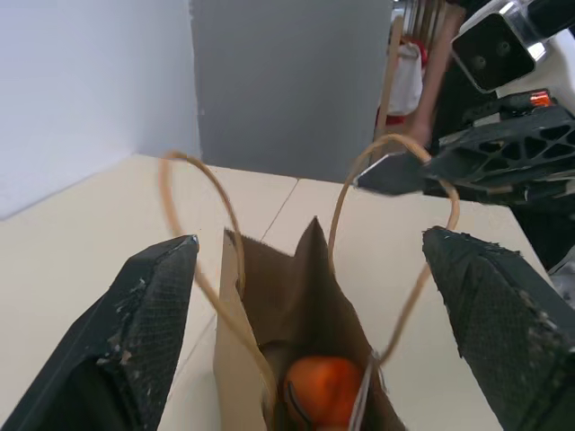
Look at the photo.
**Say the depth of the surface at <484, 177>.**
17.1 centimetres

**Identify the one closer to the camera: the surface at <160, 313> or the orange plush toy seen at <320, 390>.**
the surface at <160, 313>

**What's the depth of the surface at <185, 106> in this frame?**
93.5 centimetres

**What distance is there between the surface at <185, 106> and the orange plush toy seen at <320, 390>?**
86.7 centimetres

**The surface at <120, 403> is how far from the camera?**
6.2 centimetres

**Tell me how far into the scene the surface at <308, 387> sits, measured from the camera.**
22.9 centimetres

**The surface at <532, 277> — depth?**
6.7 centimetres

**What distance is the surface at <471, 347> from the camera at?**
7.8 centimetres

